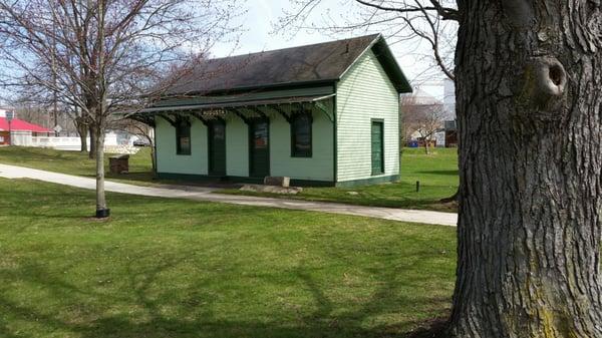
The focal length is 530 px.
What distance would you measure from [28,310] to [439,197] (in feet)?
39.6

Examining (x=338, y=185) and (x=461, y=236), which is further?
(x=338, y=185)

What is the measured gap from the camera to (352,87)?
18422 millimetres

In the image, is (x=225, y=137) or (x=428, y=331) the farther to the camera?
(x=225, y=137)

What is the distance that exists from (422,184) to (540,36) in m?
17.8

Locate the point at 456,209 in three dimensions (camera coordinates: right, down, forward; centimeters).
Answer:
(349, 90, 1198)

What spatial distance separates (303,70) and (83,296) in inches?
556

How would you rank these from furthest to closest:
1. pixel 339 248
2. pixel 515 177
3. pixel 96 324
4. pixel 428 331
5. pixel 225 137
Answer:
pixel 225 137, pixel 339 248, pixel 96 324, pixel 428 331, pixel 515 177

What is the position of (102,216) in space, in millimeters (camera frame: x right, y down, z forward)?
(-4033, 960, 10828)

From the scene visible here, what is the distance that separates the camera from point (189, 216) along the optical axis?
11164 mm

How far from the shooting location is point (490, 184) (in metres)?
3.20

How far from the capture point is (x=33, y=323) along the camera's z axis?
4934 mm

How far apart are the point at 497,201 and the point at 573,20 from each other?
43.2 inches

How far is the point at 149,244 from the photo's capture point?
822 cm

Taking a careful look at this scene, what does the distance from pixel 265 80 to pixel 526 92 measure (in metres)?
16.9

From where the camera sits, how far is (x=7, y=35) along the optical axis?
9.73 m

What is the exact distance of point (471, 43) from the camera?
322 centimetres

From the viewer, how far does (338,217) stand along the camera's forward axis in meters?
10.8

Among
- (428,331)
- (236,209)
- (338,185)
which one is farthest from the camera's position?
(338,185)

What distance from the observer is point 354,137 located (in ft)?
60.9

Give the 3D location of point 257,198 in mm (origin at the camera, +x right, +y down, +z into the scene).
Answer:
(-1211, 807, 14758)

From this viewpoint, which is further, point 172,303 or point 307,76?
point 307,76

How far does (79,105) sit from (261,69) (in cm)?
1091
